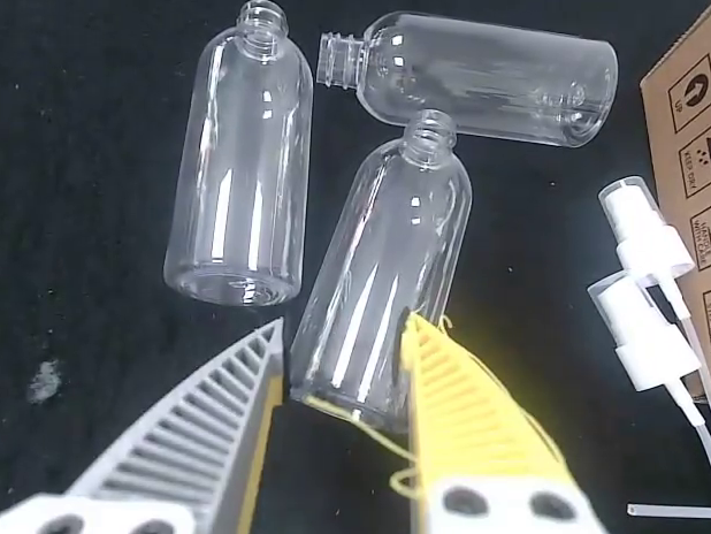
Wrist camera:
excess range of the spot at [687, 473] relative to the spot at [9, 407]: 2.8 centimetres
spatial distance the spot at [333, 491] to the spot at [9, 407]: 10.3 centimetres
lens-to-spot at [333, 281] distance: 16.9 centimetres
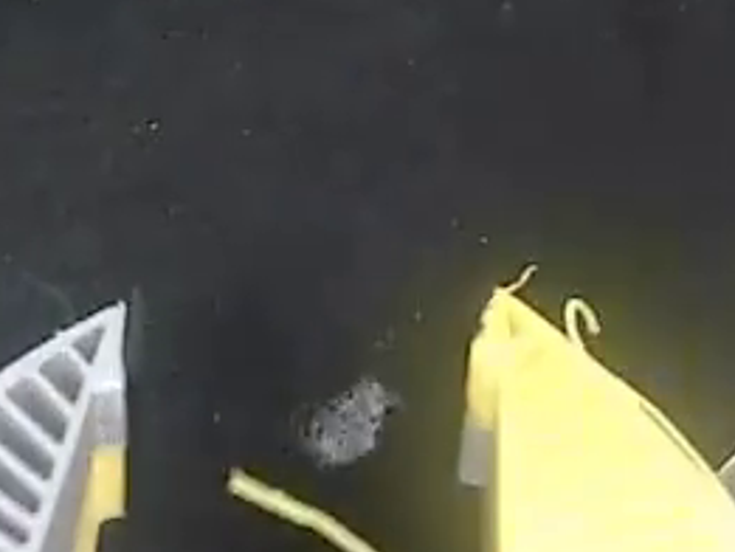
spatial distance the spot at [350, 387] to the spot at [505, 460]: 5.3 centimetres
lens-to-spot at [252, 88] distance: 15.5 centimetres
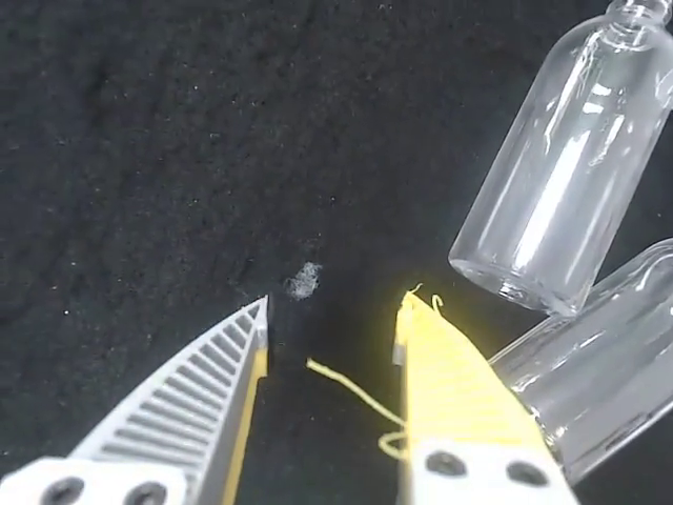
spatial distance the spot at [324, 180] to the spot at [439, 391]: 8.8 centimetres
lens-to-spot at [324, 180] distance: 16.3 centimetres
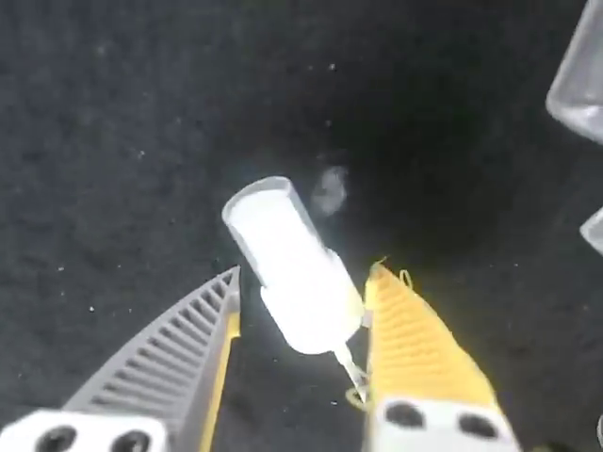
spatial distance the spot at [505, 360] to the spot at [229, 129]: 12.0 centimetres
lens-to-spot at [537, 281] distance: 12.4 centimetres
